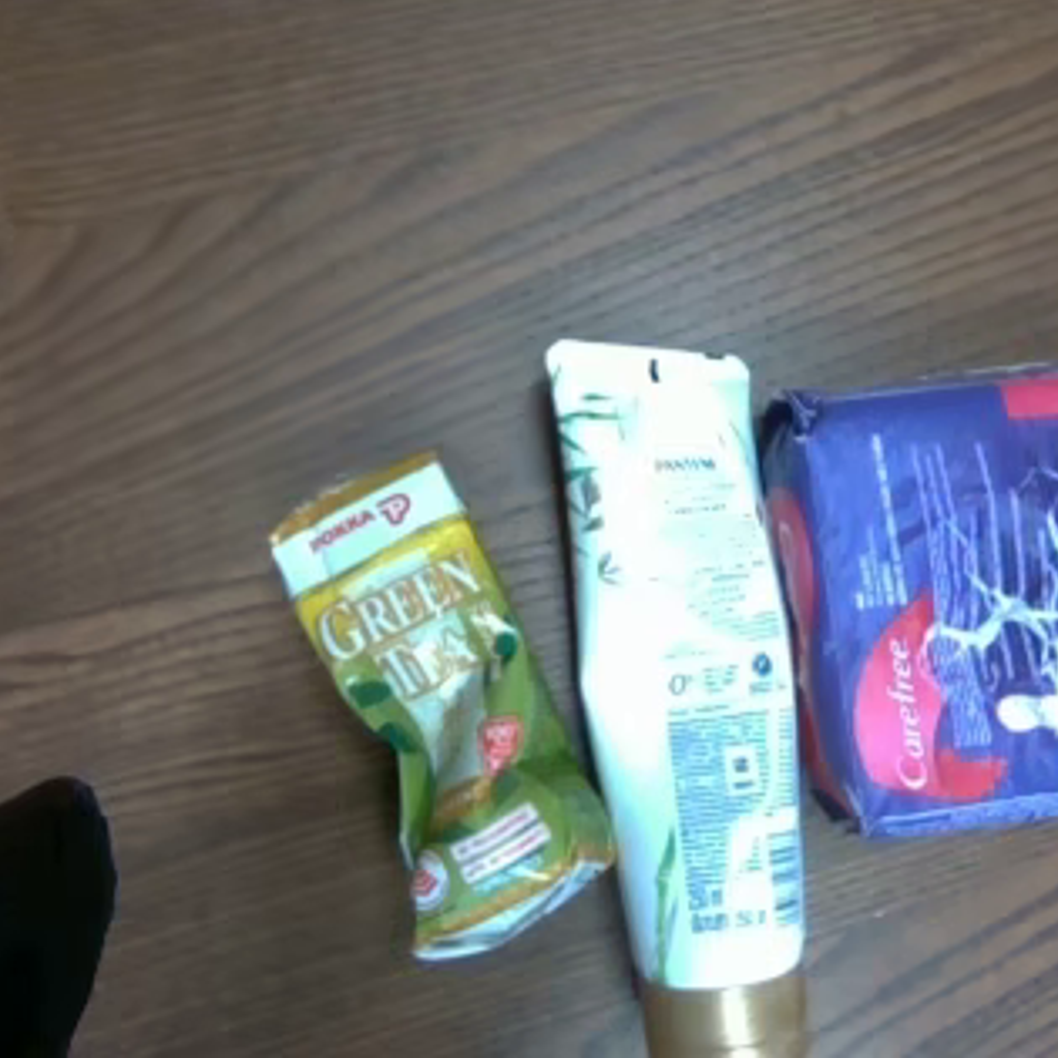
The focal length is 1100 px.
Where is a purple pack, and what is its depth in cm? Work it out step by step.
Location: (1012, 703)
Endpoints: (962, 381), (1028, 816)
Size in pixels = √((1028 − 962)² + (816 − 381)²) = 440 px
Physical size ≈ 12.5 cm
Distance from the camera = focal length × physical size ÷ size in pixels = 1100 × 12.5 ÷ 440 = 31.2 cm
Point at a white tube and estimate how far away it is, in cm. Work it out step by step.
Location: (683, 649)
Endpoints: (587, 707), (791, 687)
Size in pixels = √((791 − 587)² + (707 − 687)²) = 205 px
Physical size ≈ 6.0 cm
Distance from the camera = focal length × physical size ÷ size in pixels = 1100 × 6.0 ÷ 205 = 32.2 cm
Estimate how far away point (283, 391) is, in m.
0.350
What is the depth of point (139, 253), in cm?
35.1
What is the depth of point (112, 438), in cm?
34.2
